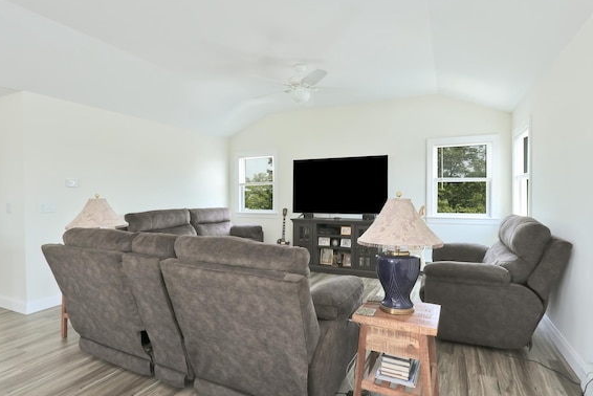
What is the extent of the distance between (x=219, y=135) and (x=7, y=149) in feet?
10.8

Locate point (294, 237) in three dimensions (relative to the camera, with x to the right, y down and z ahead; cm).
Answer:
(-2, 68, 569)

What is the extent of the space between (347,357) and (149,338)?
1318 millimetres

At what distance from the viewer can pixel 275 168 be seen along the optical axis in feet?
20.8

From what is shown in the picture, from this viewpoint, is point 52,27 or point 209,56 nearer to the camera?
point 52,27

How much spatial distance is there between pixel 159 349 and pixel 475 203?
178 inches

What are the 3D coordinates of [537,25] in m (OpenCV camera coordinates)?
(1.79, -1.28, 2.40)

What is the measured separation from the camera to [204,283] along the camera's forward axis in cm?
171

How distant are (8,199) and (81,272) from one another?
2.38 metres

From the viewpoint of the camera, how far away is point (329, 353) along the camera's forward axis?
1.75 m

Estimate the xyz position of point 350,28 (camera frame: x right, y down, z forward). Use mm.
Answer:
(505, -1573, 3081)

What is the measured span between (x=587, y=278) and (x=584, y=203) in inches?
19.4

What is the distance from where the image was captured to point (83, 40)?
335cm

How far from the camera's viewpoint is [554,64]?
277cm

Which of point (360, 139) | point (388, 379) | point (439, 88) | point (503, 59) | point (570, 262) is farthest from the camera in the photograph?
point (360, 139)

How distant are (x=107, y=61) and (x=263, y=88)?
79.2 inches

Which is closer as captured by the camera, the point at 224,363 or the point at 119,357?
the point at 224,363

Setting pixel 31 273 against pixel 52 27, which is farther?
pixel 31 273

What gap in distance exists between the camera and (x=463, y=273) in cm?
256

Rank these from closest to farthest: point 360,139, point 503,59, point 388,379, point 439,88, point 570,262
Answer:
1. point 388,379
2. point 570,262
3. point 503,59
4. point 439,88
5. point 360,139

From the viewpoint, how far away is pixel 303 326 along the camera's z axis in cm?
155

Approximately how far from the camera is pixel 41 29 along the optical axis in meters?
3.09

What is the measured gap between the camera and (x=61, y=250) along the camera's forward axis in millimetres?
2388
